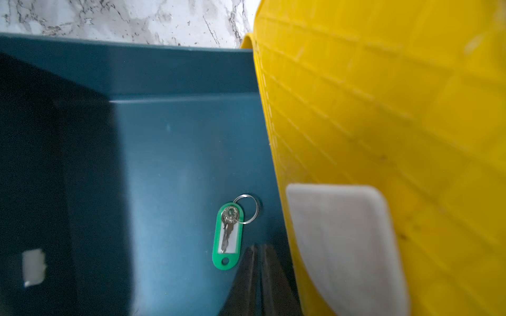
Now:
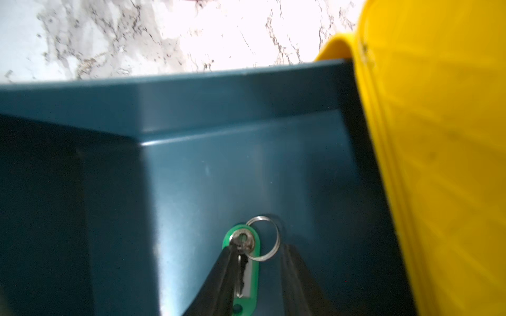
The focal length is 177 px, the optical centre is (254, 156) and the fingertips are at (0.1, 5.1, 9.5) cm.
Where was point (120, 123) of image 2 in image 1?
[95, 80]
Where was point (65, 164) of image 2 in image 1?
[44, 112]
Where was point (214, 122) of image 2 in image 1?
[174, 90]
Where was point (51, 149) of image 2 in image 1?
[34, 96]
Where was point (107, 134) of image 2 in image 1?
[84, 89]
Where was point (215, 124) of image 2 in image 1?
[176, 92]
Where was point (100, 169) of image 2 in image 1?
[75, 119]
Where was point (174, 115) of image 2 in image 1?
[142, 80]
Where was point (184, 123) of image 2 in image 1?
[150, 88]
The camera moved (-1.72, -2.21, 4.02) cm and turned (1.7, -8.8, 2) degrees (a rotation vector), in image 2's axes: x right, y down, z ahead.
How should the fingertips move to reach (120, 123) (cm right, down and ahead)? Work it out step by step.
Same point in image 1: (95, 80)
Lens distortion: small, but non-square pixels can throw off triangulation
Depth ≈ 7.8 cm
Right of the camera = (x - centre x) · depth / focal length = (120 - 254) · 7.8 / 177 = -5.9 cm
Down from the camera = (y - centre y) · depth / focal length = (123 - 156) · 7.8 / 177 = -1.5 cm
From the fingertips = (right, down, depth) - fingertips = (-5.9, -1.5, 7.8) - (0.1, 5.1, 9.5) = (-6.0, -6.6, -1.7) cm
Would the fingertips close on that exact spot? no
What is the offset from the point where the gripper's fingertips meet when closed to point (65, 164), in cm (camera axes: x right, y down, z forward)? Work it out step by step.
Same point in image 1: (44, 112)
Lens distortion: small
Corrected for the turn = (44, 112) rotated by (-1.7, 8.8, -2) degrees = (100, 129)
Disparity in x = 100 - 65 = 35 px
Pixels from centre = 100 - 254 = -154 px
Depth = (focal length · move right - pixels from centre · move ahead) / disparity = (177 · (-1.72) - (-154) · 4.02) / 35 = (-304.44 - (-619.08)) / 35 = 314.64 / 35 = 9.0 cm
Right of the camera = (x - centre x) · depth / focal length = (65 - 254) · 9.0 / 177 = -9.6 cm
Down from the camera = (y - centre y) · depth / focal length = (164 - 156) · 9.0 / 177 = 0.4 cm
From the fingertips = (right, down, depth) - fingertips = (-9.6, 0.4, 9.0) - (0.1, 5.1, 9.5) = (-9.7, -4.7, -0.5) cm
Would the fingertips close on that exact spot? no
